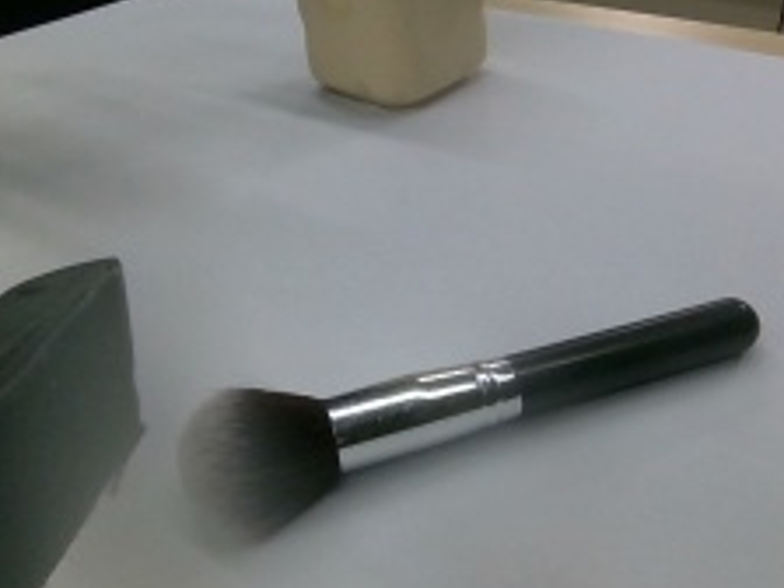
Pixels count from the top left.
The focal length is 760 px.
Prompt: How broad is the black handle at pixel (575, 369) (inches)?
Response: 0.6 inches.

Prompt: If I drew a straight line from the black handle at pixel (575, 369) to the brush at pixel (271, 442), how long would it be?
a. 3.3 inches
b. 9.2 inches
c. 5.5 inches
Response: a

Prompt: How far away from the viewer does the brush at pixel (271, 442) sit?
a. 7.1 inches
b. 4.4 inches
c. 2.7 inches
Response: a

